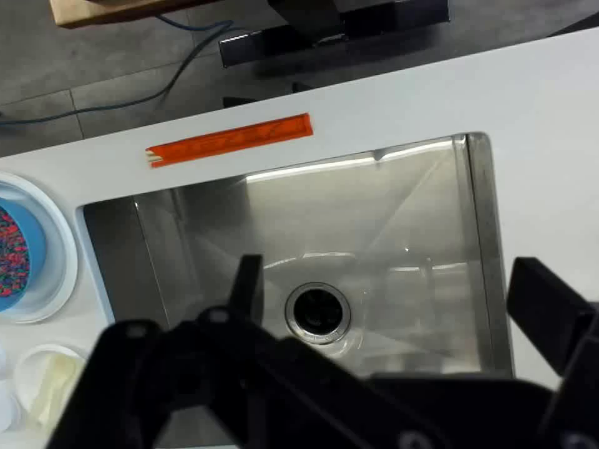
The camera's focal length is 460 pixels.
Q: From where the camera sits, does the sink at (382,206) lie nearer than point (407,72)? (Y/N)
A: N
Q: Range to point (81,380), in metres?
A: 0.092 metres
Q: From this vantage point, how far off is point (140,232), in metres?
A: 0.804 metres
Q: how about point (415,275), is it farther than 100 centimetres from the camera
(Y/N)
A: N
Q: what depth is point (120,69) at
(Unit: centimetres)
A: 152.3 centimetres
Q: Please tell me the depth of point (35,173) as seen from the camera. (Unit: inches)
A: 25.7 inches
